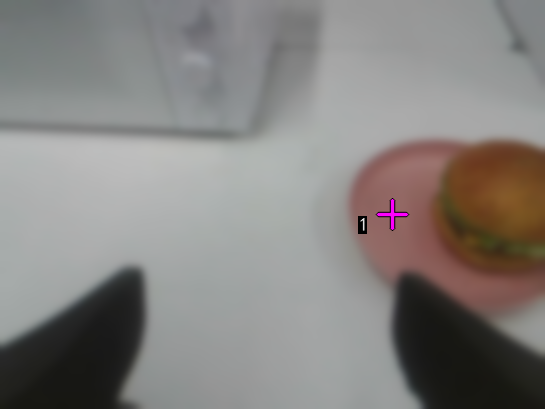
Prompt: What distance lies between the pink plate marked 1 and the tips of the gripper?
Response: 34.6 centimetres.

